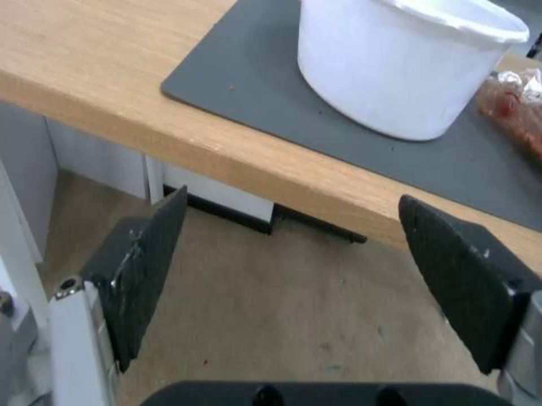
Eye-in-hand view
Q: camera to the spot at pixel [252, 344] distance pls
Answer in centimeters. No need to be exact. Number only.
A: 88
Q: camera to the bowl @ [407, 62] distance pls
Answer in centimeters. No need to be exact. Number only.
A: 22
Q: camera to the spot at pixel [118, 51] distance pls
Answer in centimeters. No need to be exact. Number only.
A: 26
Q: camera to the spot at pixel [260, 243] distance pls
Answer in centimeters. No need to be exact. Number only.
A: 113
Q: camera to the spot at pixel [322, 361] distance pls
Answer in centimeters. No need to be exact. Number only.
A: 89
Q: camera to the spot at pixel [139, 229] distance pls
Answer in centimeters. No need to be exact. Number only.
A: 9
